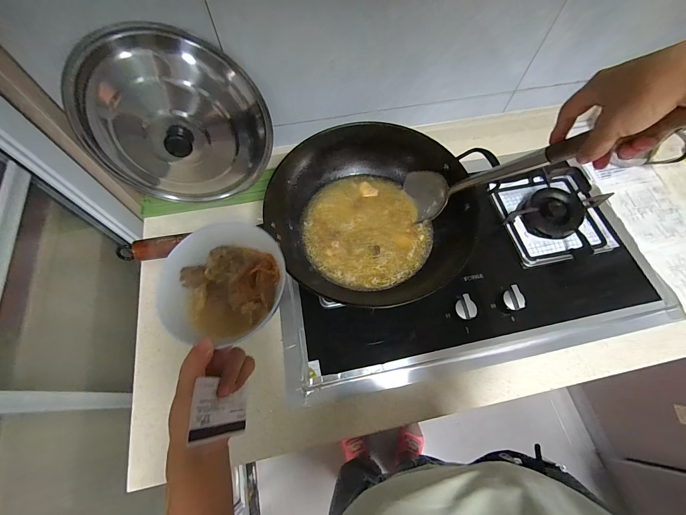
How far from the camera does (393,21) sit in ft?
1.778

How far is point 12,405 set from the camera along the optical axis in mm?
416

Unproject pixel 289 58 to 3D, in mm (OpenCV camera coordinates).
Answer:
(-92, -343, 534)

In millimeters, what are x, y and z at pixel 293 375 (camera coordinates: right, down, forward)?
(-88, 210, 552)

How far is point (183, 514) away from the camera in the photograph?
0.916 feet

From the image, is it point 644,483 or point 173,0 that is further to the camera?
point 644,483

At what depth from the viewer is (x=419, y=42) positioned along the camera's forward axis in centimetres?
58.9

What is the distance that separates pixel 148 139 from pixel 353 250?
413 mm

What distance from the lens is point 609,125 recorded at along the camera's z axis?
24.9 centimetres

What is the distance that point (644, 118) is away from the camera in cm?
23.0

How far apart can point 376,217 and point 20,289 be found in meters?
0.567

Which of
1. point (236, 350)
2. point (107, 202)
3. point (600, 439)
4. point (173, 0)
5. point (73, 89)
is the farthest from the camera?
point (600, 439)

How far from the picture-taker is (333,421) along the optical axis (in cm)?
51.5

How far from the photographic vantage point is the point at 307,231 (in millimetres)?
574

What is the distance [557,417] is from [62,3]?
175.5cm

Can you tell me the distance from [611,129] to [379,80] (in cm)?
45.9

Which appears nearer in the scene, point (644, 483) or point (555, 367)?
point (555, 367)

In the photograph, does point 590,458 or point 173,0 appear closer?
point 173,0

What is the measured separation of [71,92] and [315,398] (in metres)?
0.641

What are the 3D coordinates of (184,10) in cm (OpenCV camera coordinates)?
(-23.3, -36.3, 45.5)

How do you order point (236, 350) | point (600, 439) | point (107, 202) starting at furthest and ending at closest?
point (600, 439) → point (107, 202) → point (236, 350)

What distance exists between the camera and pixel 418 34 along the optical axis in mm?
574

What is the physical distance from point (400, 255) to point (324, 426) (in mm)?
315
